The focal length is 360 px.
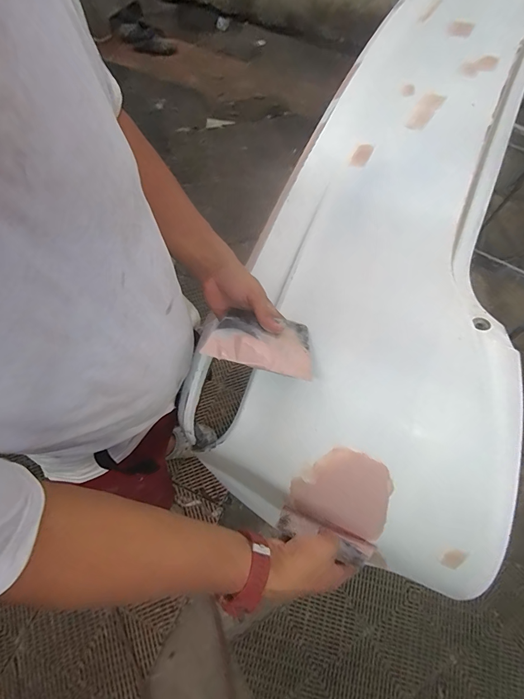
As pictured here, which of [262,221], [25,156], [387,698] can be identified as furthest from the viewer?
[262,221]

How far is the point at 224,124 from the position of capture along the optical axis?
2.022m

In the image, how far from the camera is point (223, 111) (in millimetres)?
2105

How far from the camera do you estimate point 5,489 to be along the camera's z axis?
257 millimetres

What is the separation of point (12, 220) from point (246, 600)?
0.385 metres

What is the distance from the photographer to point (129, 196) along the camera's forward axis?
0.307 metres

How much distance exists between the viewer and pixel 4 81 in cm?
19.6

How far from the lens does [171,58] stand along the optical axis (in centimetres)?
220.4

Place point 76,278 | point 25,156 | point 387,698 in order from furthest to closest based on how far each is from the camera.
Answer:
point 387,698
point 76,278
point 25,156

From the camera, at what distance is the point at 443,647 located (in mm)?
1159

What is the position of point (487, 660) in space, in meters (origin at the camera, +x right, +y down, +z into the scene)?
(0.720, 0.994, 1.149)

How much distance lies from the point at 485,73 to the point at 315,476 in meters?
0.718

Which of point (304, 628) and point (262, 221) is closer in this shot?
point (304, 628)

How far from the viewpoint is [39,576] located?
0.902 ft

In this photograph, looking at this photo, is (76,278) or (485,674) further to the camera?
(485,674)

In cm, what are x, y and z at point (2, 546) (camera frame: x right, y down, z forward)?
(-18.0, 13.6, 24.9)

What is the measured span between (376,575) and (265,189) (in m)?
1.734

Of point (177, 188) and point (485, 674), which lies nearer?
point (177, 188)

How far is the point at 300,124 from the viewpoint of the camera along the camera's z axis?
1974 millimetres

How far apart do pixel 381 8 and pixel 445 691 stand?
125.77 inches

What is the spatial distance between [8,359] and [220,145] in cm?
201.8

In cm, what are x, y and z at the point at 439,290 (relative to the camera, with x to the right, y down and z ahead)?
(23.5, -7.8, 47.7)

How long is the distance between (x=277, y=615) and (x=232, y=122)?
2.340 m
